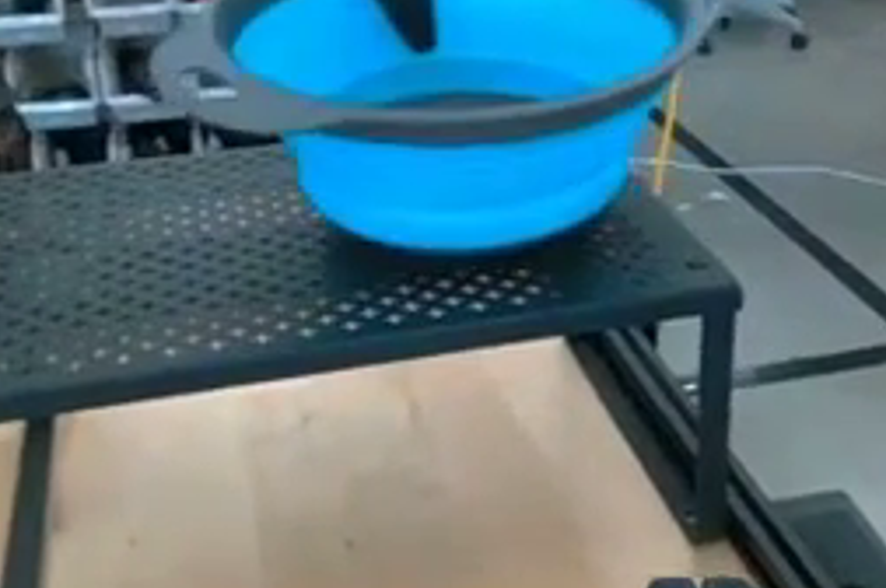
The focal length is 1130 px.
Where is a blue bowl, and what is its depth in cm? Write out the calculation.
Pixel: (457, 141)
Opposite edges: (162, 89), (663, 89)
Size in the image = 663 - 162 = 501 px
Actual size: about 18.5 cm
Distance = focal length * actual size / size in the image = 1130 * 18.5 / 501 = 41.7 cm
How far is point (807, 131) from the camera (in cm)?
364.9
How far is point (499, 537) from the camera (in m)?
0.538
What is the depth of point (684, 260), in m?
0.471
